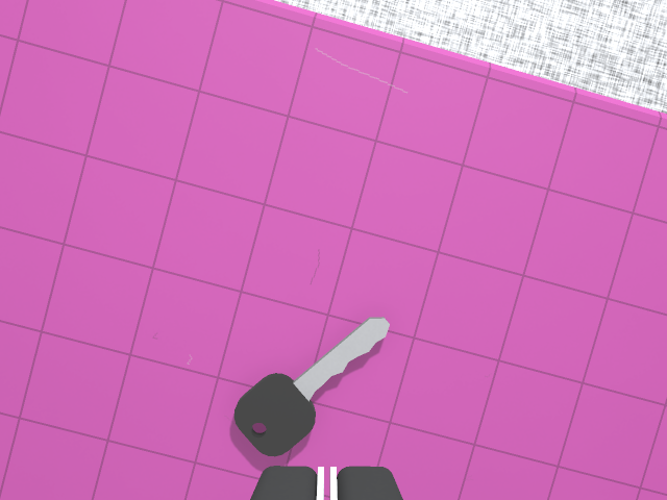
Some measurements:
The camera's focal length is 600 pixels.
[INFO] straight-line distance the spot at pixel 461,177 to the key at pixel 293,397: 72 millimeters
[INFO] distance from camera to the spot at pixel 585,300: 159 millimeters
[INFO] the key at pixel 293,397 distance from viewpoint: 155 millimeters
